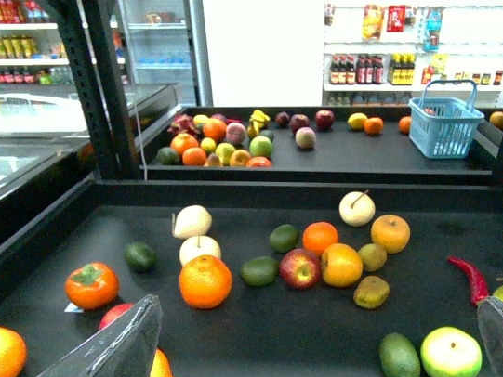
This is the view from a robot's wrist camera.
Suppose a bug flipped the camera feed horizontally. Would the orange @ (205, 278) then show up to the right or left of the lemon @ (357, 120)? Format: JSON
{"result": "right"}
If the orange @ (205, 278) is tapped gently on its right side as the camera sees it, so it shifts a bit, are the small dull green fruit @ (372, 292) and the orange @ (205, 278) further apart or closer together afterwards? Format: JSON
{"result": "further apart"}
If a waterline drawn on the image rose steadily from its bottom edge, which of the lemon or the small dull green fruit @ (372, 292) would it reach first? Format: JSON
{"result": "the small dull green fruit"}
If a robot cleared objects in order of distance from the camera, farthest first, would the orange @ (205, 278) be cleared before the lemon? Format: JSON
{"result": "no"}
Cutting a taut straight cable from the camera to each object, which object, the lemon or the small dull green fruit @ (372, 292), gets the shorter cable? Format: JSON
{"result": "the small dull green fruit"}
